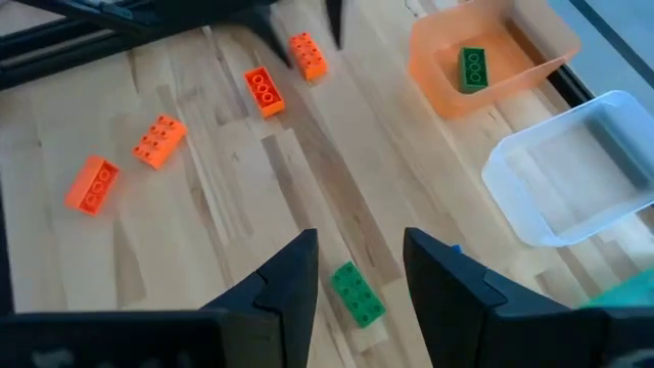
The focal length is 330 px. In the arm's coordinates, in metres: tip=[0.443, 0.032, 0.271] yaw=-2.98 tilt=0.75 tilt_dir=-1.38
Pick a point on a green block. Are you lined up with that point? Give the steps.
Green block: at (357, 292)
Spot straight below the gripper: (351, 294)
Offset right in the picture ≈ 0.006 m
Offset up in the picture ≈ 0.002 m
Picture right, in the arm's axes = (cos(yaw), sin(yaw)) = (cos(-2.98), sin(-2.98)) = (-0.987, -0.161)
Picture up, in the arm's axes = (-sin(yaw), cos(yaw)) = (0.161, -0.987)
Move = offset right × picture right + offset up × picture up = 0.006 × (-0.987, -0.161) + 0.002 × (0.161, -0.987) = (-0.006, -0.003) m
New position = tip + move = (0.443, 0.032) + (-0.006, -0.003) = (0.437, 0.029) m
Distance to move = √((-0.006)² + (-0.003)²) = 0.007 m
Lined up (within 0.02 m)? 0.007 < 0.02, so yes
